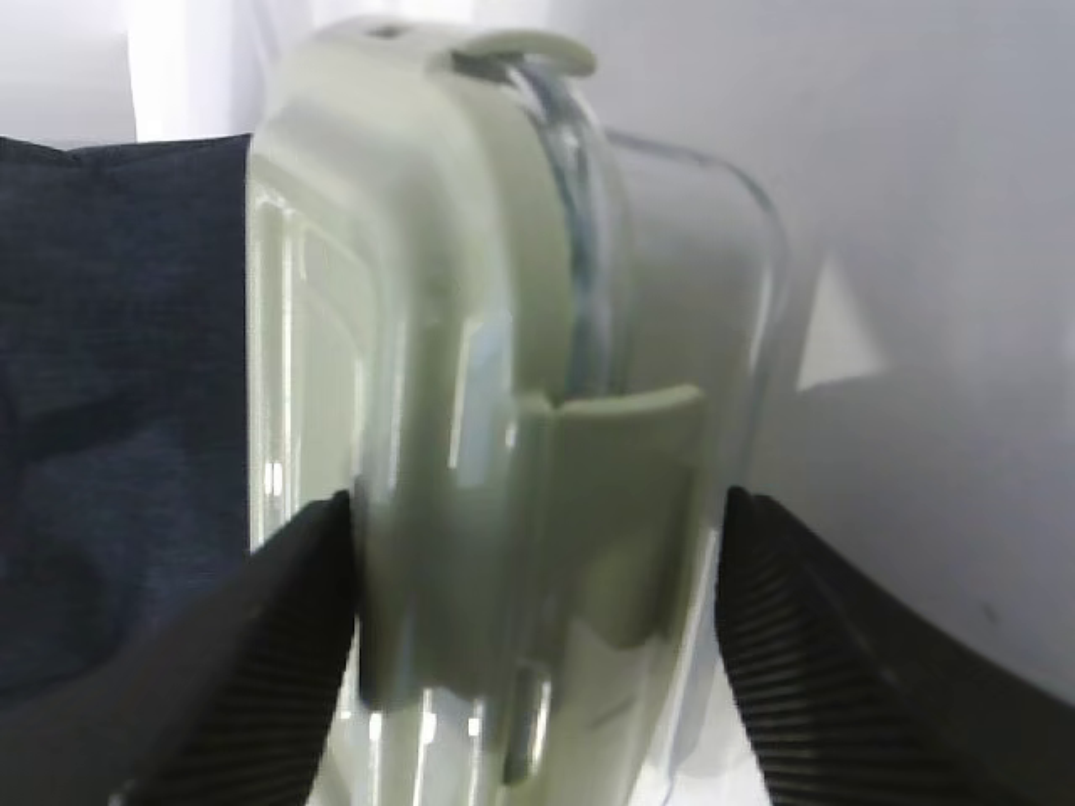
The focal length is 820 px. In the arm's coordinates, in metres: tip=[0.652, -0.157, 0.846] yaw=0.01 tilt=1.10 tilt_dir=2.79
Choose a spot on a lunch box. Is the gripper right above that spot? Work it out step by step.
Lunch box: at (506, 437)
Going straight down, the gripper lands at: (729, 509)
Gap right in the picture ~ 0.026 m (measured in the arm's xy plane; from this camera angle, the point appears left of the landing spot)
Gap up in the picture ~ 0.022 m
Picture right, in the arm's axes = (cos(yaw), sin(yaw)) = (cos(0.01), sin(0.01)) = (1.000, 0.010)
Picture up, in the arm's axes = (-sin(yaw), cos(yaw)) = (-0.010, 1.000)
Move = gap right * picture right + gap up * picture up = 0.026 * (1.000, 0.010) + 0.022 * (-0.010, 1.000) = (0.026, 0.022) m
Goal = tip + move = (0.652, -0.157) + (0.026, 0.022) = (0.678, -0.135) m
Length of the move = sqrt(0.026**2 + 0.022**2) = 0.034 m
Lined up (within 0.02 m)? 0.034 >= 0.02, so no
